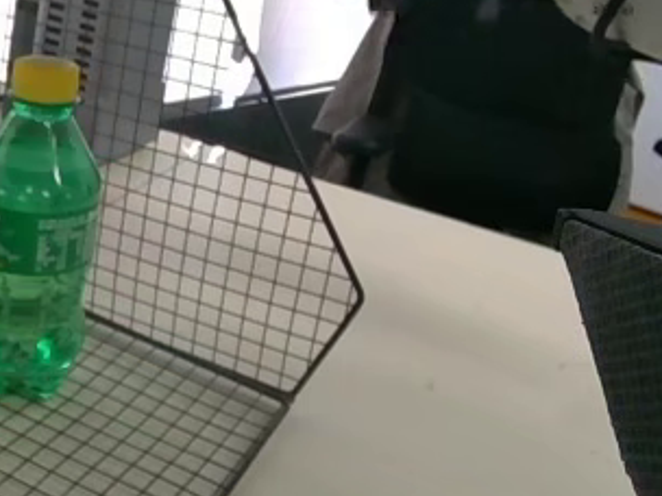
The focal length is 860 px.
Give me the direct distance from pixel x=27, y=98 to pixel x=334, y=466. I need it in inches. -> ~8.5 inches
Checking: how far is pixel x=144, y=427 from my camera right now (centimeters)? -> ~39.3 centimeters
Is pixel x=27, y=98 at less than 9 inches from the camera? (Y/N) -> N
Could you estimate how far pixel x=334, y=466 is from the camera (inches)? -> ~16.0 inches
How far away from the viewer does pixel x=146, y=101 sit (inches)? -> ~27.6 inches
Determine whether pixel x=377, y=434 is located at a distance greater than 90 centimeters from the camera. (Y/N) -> N
